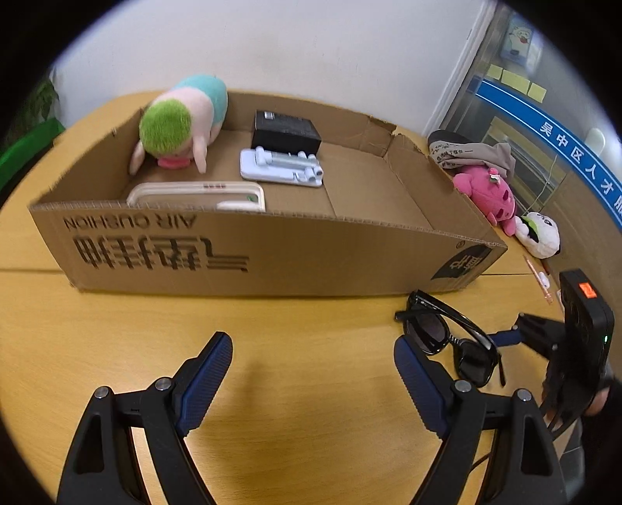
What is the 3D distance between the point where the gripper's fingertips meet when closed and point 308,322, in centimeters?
5.7

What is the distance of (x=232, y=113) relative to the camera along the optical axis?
336 mm

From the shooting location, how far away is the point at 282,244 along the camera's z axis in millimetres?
143

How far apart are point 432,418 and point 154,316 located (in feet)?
0.603

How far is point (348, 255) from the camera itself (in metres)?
0.162

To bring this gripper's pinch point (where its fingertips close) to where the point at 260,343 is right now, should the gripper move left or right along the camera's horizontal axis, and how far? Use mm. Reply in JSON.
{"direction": "left", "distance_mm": 38}

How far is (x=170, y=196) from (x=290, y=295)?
171 millimetres

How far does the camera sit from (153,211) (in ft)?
0.336

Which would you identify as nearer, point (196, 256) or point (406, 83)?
point (196, 256)

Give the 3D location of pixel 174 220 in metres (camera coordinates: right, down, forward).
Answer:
(-0.074, -0.026, 0.111)

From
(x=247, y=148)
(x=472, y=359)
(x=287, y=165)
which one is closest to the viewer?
(x=472, y=359)

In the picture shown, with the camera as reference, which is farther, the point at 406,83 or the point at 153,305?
the point at 406,83

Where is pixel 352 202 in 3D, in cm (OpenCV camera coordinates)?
(5.2, -8.7, 30.1)

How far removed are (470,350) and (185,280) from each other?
26.6 centimetres

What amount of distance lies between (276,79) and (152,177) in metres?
0.681

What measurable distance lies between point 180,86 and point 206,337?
0.305 m

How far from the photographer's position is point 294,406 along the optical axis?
0.144 meters

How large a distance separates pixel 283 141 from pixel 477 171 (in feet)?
1.786

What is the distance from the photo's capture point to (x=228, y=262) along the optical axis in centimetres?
14.6

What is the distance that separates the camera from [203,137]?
0.745 feet

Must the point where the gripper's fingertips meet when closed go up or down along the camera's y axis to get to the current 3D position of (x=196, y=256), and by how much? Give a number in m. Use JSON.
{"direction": "up", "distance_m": 0.042}

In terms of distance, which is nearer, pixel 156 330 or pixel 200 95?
pixel 156 330

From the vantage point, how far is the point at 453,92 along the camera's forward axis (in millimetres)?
698

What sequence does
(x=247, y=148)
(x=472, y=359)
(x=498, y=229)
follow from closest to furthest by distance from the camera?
(x=472, y=359), (x=247, y=148), (x=498, y=229)

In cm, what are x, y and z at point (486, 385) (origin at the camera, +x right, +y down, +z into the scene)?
(19.3, 12.9, 18.8)

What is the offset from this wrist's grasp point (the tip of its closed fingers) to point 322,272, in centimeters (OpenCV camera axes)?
(0.8, -3.2, 4.2)

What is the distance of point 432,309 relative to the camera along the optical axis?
0.676ft
